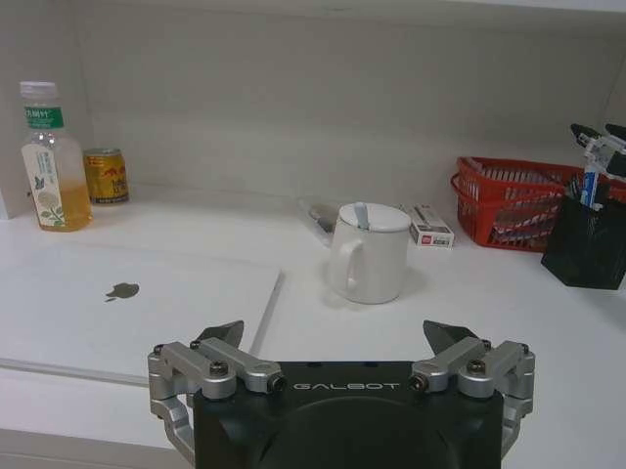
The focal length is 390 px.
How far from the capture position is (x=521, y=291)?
1.654 ft

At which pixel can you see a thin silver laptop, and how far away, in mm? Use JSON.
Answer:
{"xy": [128, 304], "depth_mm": 393}

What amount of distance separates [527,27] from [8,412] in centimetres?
76.3

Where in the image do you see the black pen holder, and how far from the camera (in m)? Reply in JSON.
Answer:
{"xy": [586, 245], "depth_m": 0.505}

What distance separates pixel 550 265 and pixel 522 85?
1.088 ft

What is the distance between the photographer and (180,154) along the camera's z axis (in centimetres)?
77.1

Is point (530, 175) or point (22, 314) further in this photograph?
point (530, 175)

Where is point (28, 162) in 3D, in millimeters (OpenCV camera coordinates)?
(-390, -106, 518)

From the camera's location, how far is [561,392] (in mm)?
343

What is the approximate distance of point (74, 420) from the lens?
10.96 inches

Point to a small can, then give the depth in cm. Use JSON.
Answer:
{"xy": [104, 176], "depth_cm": 64.5}

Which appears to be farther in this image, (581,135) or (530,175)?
(530,175)

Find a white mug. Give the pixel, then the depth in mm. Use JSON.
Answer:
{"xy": [372, 254], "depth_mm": 423}

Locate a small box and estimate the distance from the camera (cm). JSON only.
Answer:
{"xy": [429, 228], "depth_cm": 62.5}

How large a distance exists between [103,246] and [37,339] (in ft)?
0.612

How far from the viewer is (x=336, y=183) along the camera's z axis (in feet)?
2.533

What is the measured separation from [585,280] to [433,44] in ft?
1.468

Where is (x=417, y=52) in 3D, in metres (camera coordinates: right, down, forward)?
(0.176, -0.327, 0.666)

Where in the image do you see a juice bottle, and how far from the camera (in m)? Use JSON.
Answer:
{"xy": [44, 161], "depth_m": 0.517}

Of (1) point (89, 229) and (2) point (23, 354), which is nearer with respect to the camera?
(2) point (23, 354)

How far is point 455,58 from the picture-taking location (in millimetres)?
665

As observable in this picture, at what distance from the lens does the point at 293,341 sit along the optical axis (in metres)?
0.379

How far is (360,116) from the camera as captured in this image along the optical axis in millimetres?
717
